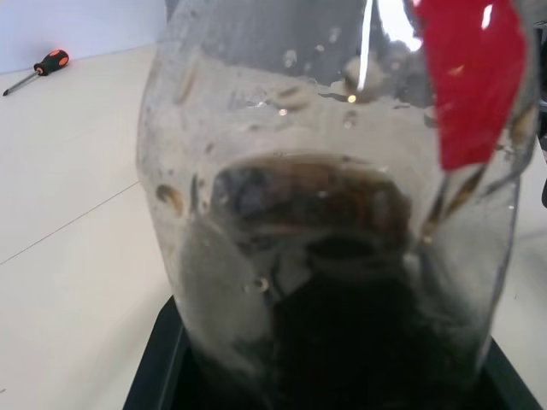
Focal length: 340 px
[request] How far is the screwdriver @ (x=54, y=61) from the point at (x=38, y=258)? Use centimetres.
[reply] It's about 46.7 cm.
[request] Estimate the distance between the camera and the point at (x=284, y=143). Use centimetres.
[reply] Around 18.7 cm.
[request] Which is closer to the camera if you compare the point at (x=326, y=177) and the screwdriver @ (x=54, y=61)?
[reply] Looks like the point at (x=326, y=177).
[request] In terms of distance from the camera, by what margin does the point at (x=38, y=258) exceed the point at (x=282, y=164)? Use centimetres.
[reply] 7.3 cm farther.
